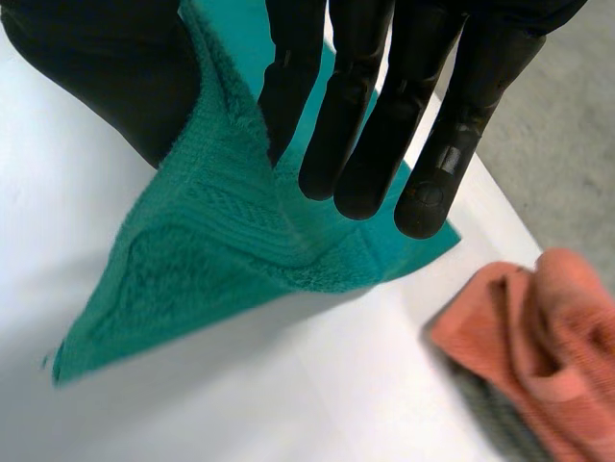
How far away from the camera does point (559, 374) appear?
0.227m

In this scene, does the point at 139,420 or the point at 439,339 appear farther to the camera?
the point at 439,339

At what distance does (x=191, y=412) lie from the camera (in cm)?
18.2

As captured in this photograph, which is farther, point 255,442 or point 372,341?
point 372,341

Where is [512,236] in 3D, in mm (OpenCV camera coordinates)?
(312, 13, 564)

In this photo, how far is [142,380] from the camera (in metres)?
0.176

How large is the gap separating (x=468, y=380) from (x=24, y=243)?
31.4cm

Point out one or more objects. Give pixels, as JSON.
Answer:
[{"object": "towel", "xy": [221, 260]}]

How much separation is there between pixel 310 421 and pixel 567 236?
1.863ft

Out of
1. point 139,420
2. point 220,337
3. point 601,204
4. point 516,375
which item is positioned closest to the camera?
point 139,420

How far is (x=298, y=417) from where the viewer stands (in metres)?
0.213

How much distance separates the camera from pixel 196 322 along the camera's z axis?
0.648 feet

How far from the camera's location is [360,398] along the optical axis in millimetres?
244

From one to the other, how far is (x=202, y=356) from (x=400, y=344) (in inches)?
6.31

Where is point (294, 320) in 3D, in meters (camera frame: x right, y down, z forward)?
(-0.006, 0.059, 0.241)

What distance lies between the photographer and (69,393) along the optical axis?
6.23 inches

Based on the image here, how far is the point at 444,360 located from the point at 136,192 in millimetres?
266

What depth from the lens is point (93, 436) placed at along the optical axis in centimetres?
15.6
